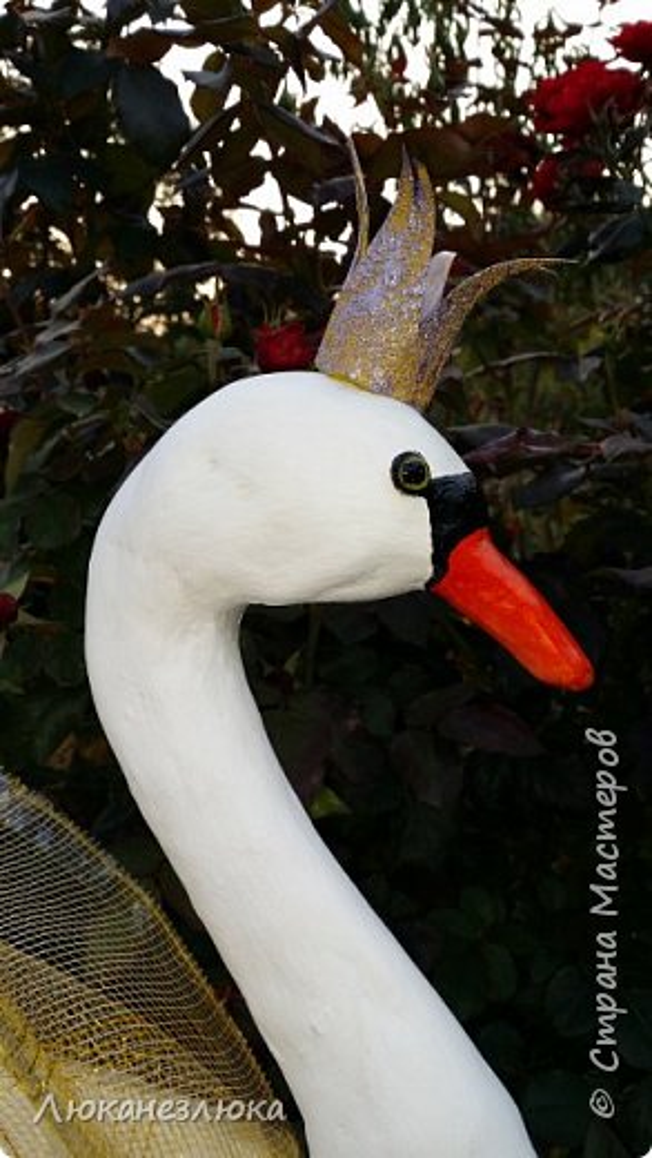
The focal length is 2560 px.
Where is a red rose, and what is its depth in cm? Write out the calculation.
Location: (584, 96)
Edge pixels: (532, 110), (641, 81)
Apparent span = √((641 - 532)² + (110 - 81)²) = 113 px
Physical span ≈ 6.9 cm
Depth = focal length · physical span / apparent span = 2560 · 6.9 / 113 = 156.3 cm
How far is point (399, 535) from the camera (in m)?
1.146
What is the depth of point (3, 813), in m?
1.321
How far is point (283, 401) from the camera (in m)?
1.141
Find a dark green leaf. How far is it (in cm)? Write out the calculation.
Location: (150, 112)
Edge pixels: (127, 65), (172, 161)
Apparent span = √((172 - 127)² + (161 - 65)²) = 106 px
Physical span ≈ 6.2 cm
Depth = focal length · physical span / apparent span = 2560 · 6.2 / 106 = 149.7 cm
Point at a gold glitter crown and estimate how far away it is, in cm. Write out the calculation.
Location: (403, 299)
Edge pixels: (379, 393), (423, 168)
Apparent span = √((423 - 379)² + (393 - 168)²) = 229 px
Physical span ≈ 10.4 cm
Depth = focal length · physical span / apparent span = 2560 · 10.4 / 229 = 116.3 cm
